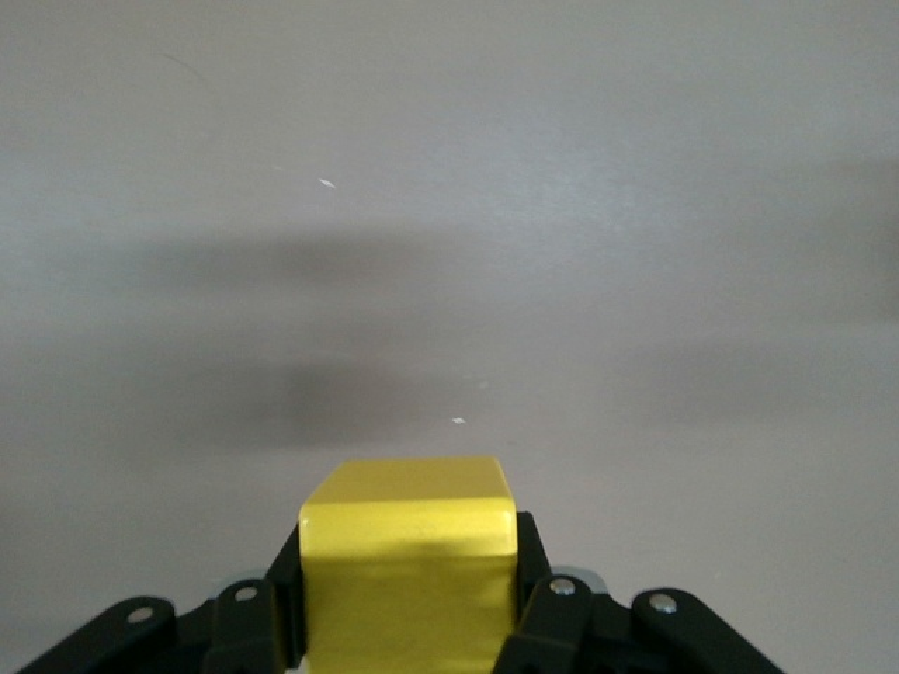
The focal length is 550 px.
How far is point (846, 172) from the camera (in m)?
0.34
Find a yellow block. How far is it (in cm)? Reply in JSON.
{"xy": [410, 539], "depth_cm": 12.3}
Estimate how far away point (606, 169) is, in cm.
33.5
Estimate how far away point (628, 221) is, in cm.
34.2
